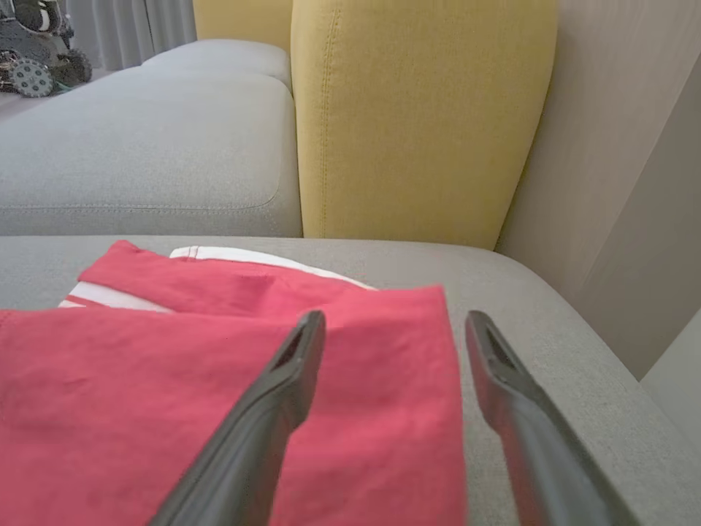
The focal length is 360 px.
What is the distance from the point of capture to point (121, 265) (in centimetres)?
20.9

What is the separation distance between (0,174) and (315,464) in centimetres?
62.9

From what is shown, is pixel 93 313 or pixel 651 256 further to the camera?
pixel 651 256

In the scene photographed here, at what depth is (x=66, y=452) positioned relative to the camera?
0.478 feet

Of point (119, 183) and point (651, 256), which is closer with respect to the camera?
point (651, 256)

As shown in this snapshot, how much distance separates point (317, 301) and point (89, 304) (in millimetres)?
109

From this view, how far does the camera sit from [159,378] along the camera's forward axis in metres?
0.152

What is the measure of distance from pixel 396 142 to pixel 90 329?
374 millimetres

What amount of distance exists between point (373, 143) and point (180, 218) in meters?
0.285

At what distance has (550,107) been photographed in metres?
0.462

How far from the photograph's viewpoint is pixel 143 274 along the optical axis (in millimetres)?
206

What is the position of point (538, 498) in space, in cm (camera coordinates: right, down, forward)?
(3.1, 4.0, 5.4)

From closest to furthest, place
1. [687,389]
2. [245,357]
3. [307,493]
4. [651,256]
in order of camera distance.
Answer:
[307,493], [245,357], [651,256], [687,389]

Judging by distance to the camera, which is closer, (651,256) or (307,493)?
(307,493)

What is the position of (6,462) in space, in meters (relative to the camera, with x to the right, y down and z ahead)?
(-0.141, 0.081, 0.149)

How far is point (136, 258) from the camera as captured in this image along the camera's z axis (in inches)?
8.58

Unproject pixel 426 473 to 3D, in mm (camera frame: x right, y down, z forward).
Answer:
(30, 84, 135)

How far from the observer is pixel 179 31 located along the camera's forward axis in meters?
3.079

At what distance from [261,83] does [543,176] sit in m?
1.054

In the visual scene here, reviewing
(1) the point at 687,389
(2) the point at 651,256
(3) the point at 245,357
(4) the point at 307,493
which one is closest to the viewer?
(4) the point at 307,493

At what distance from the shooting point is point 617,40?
360mm

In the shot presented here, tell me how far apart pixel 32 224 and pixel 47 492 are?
475 mm

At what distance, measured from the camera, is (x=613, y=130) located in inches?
14.42
